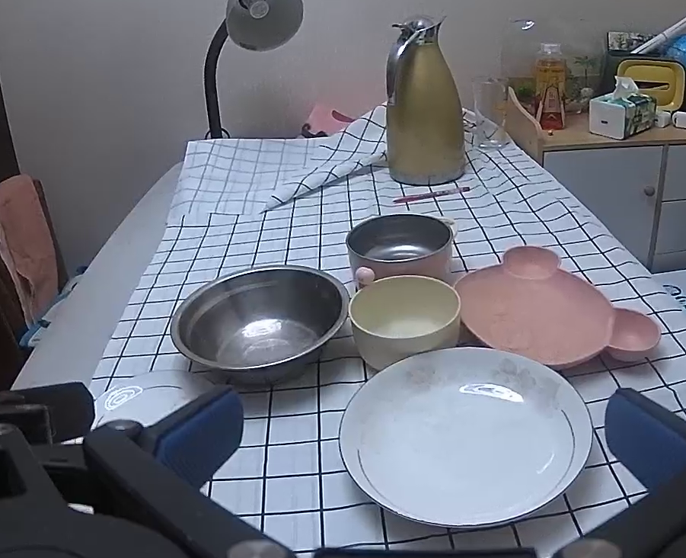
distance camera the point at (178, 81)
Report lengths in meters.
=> 1.249 m, roughly.
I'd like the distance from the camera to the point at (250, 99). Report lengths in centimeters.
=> About 128.1 cm from the camera.
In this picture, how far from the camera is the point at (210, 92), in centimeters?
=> That's 109.0 cm.
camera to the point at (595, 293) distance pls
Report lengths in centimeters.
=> The depth is 56.2 cm.
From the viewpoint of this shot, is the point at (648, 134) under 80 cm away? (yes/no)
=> no
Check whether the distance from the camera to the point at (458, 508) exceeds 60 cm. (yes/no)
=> no
